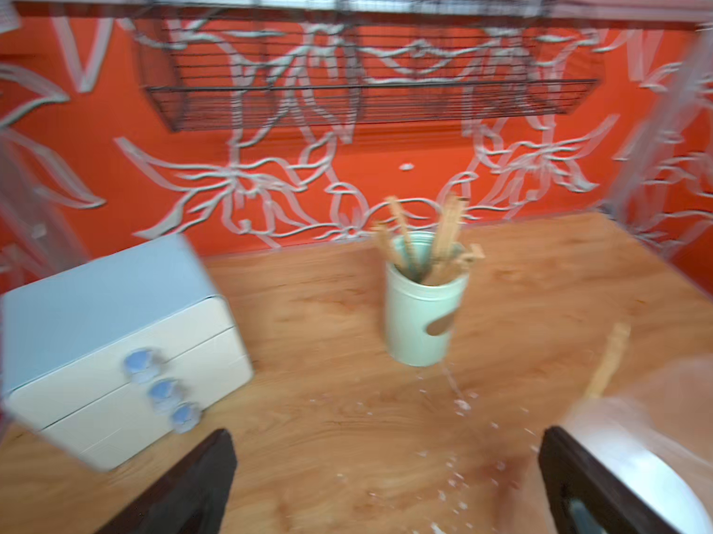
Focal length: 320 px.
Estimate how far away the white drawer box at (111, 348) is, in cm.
33.2
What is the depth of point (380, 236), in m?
0.353
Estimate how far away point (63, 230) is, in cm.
50.5
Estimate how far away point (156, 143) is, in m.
0.468
